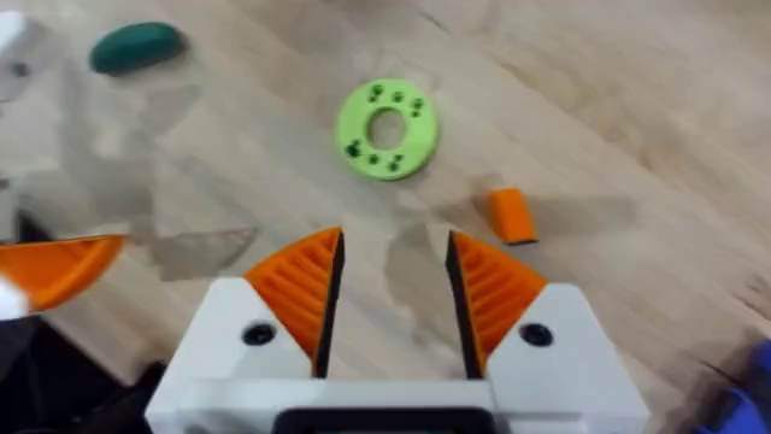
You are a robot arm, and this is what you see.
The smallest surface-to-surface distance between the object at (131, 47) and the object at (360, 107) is 16.9 cm.
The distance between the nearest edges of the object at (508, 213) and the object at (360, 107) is 6.2 cm.
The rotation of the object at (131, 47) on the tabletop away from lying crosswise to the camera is 18 deg.
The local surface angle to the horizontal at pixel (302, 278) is 63 deg.
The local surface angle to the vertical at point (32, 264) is 71 deg.
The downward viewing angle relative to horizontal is 83 deg.
